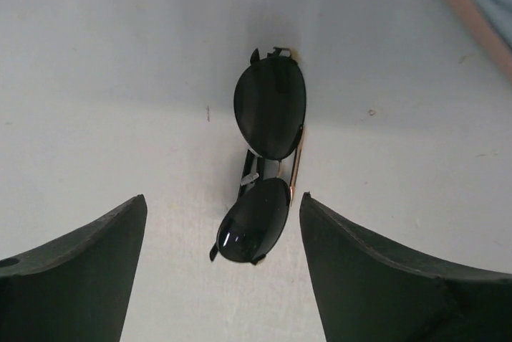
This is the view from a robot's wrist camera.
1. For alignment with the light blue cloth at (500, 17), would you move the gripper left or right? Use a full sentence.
To line up with the light blue cloth at (500, 17), the gripper must shift right.
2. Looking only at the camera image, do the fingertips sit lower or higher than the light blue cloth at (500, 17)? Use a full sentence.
In the camera image, the fingertips appear lower than the light blue cloth at (500, 17).
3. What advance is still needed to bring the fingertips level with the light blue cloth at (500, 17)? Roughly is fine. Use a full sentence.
The remaining forward travel before the fingers are even with the light blue cloth at (500, 17) is 0.08 metres.
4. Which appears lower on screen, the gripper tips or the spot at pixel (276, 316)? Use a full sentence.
The spot at pixel (276, 316) is lower in the photo.
